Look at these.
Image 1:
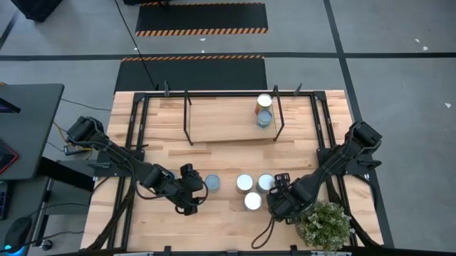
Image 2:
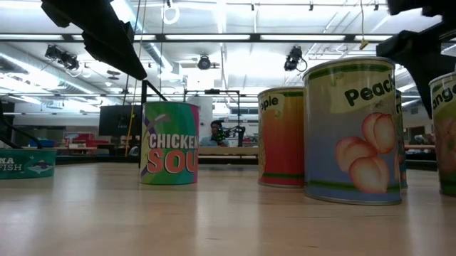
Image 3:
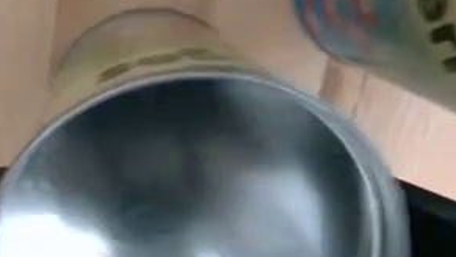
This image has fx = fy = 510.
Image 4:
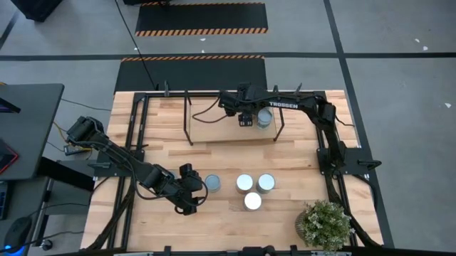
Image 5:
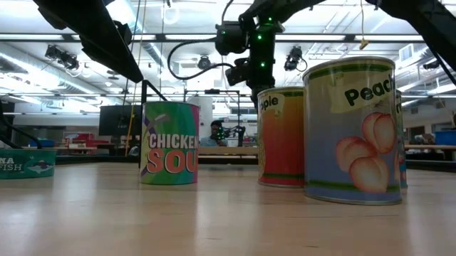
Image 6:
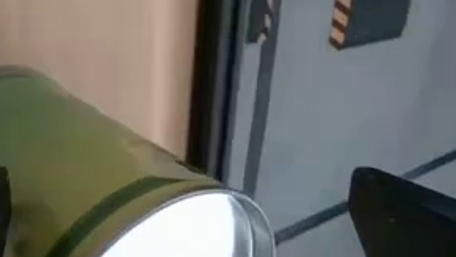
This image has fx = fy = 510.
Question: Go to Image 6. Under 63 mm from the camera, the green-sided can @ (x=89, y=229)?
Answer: no

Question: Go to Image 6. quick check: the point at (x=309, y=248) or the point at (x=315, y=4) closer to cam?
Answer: the point at (x=315, y=4)

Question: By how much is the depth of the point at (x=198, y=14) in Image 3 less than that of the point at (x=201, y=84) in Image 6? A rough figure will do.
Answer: 122 mm

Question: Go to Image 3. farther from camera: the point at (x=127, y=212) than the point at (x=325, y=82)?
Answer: no

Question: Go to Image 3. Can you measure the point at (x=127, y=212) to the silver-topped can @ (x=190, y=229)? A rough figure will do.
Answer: 11 mm

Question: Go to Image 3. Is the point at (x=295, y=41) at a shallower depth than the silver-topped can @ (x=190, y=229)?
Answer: no

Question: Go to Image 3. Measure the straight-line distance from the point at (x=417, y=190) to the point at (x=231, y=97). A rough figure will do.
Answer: 40 mm

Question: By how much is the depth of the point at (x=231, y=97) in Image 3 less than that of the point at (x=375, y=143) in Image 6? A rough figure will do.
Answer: 2107 mm

